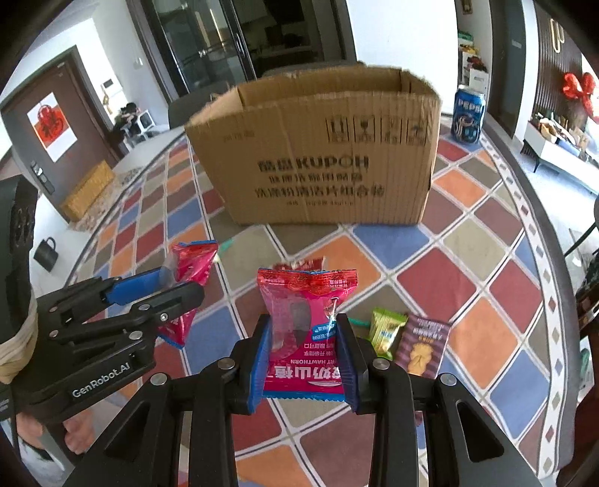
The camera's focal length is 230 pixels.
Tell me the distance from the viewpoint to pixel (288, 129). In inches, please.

Looks like 6.6 in.

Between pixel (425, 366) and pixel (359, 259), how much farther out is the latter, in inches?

Pixel (359, 259) sits 3.2 in further back.

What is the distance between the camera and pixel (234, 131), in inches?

That's 6.8 in.

